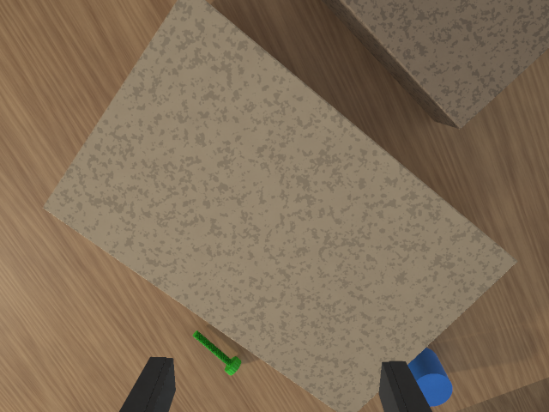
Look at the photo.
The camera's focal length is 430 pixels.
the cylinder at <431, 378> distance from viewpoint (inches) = 12.3
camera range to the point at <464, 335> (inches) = 13.3
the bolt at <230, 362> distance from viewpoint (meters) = 0.344
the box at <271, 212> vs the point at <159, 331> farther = point at <159, 331>
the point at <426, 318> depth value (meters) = 0.266
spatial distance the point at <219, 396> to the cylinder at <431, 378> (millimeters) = 174
